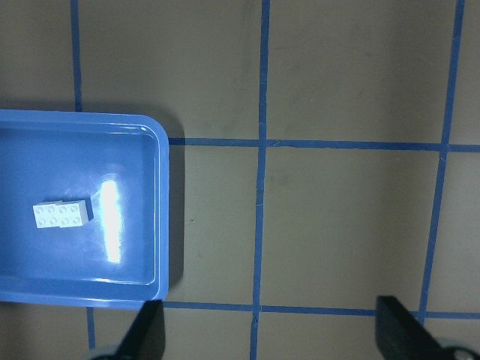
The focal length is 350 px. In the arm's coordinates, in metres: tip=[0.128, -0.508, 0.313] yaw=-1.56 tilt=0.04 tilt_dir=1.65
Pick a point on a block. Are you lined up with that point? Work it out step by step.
Block: pixel (43, 210)
Spot straight below the gripper: (260, 195)
Offset right in the picture ≈ -0.292 m
Offset up in the picture ≈ -0.013 m
Picture right, in the arm's axes = (cos(yaw), sin(yaw)) = (cos(-1.56), sin(-1.56)) = (0.011, -1.000)
Picture up, in the arm's axes = (-sin(yaw), cos(yaw)) = (1.000, 0.011)
Move = offset right × picture right + offset up × picture up = -0.292 × (0.011, -1.000) + (-0.013) × (1.000, 0.011) = (-0.016, 0.292) m
New position = tip + move = (0.128, -0.508) + (-0.016, 0.292) = (0.112, -0.216) m
Distance to move = √((-0.016)² + 0.292²) = 0.292 m
Lined up (within 0.02 m)? 0.292 ≥ 0.02, so no
